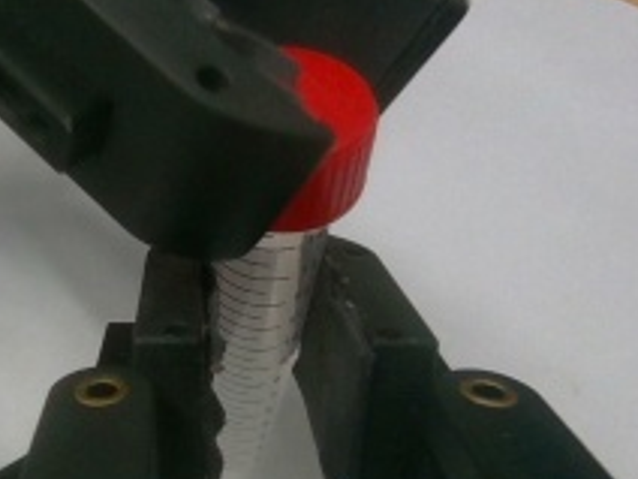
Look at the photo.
### Estimate depth: the point at x=507, y=426.
[a] 69mm [b] 15mm [c] 32mm
[a] 69mm

### When you look at this picture and think about how far things are from the camera, which would you say is nearer, the point at x=383, y=254 or the point at x=362, y=305?
[a] the point at x=362, y=305 [b] the point at x=383, y=254
[a] the point at x=362, y=305

### Which is further into the scene, the point at x=350, y=323 or the point at x=540, y=164?
[a] the point at x=540, y=164 [b] the point at x=350, y=323
[a] the point at x=540, y=164

